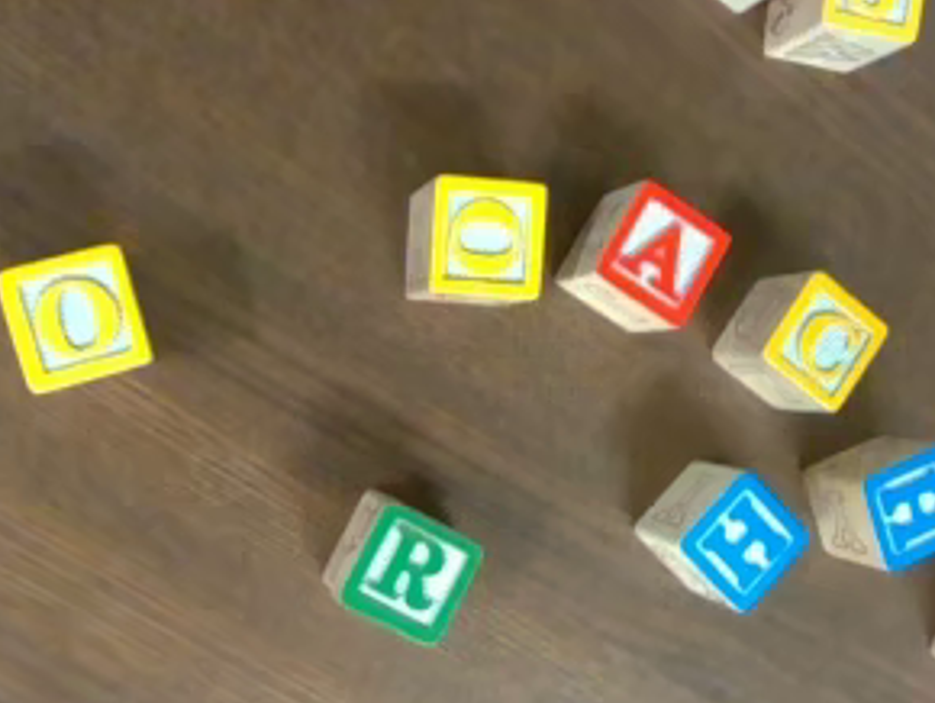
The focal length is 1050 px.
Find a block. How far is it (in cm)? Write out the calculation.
Pixel: (69, 304)
Edges: (10, 337), (133, 300)
Span in the image = sqrt((133 - 10)^2 + (337 - 300)^2) = 128 px
Actual span: about 3.1 cm
Distance from the camera = focal length * actual span / span in the image = 1050 * 3.1 / 128 = 25.4 cm
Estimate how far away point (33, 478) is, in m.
0.285
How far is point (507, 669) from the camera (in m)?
0.317
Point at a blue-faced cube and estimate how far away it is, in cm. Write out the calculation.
Pixel: (888, 485)
Edges: (871, 443), (905, 564)
Span in the image = sqrt((905 - 871)^2 + (564 - 443)^2) = 126 px
Actual span: about 3.7 cm
Distance from the camera = focal length * actual span / span in the image = 1050 * 3.7 / 126 = 30.8 cm
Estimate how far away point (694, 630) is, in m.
0.329
